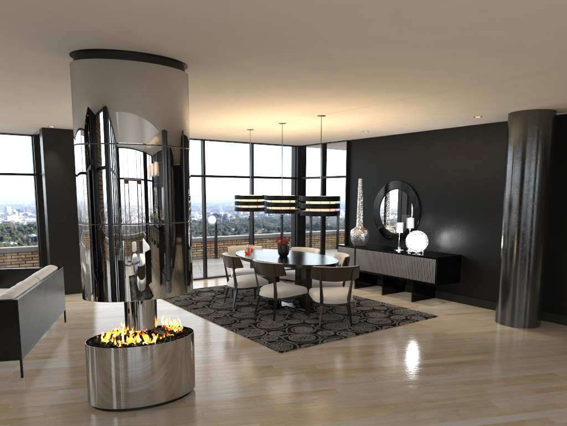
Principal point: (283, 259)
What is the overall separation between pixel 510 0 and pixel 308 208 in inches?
158

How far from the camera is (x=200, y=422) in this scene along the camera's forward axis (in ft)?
12.1

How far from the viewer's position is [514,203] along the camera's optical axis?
6202mm

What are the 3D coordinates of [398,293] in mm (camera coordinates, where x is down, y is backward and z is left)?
(583, -8445, -1985)

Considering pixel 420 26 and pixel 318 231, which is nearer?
pixel 420 26

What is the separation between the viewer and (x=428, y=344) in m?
5.64

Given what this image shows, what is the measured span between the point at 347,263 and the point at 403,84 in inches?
122

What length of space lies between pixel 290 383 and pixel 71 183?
18.5 feet

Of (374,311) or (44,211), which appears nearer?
(374,311)

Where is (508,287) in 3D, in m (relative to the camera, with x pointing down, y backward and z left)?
(0.35, -6.35, -2.92)

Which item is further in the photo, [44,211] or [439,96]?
[44,211]

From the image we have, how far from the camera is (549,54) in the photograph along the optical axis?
3581 mm

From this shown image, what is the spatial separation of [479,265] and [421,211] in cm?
138

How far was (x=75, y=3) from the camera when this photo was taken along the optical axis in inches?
104

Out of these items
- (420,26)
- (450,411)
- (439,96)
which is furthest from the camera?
(439,96)

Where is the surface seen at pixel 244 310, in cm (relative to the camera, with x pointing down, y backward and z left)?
(74, -715, 57)

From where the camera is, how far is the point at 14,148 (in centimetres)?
871

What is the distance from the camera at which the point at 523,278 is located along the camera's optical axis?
623cm

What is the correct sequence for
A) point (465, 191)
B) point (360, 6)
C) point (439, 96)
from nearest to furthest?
point (360, 6), point (439, 96), point (465, 191)

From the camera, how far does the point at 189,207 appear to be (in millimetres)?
4036

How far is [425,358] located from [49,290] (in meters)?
4.30

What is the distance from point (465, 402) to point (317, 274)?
2.58 metres

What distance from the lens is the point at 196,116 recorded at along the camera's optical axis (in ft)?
21.7
